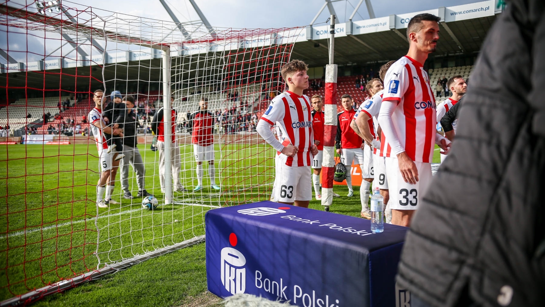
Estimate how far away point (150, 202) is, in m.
5.605
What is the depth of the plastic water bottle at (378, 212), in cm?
212.5
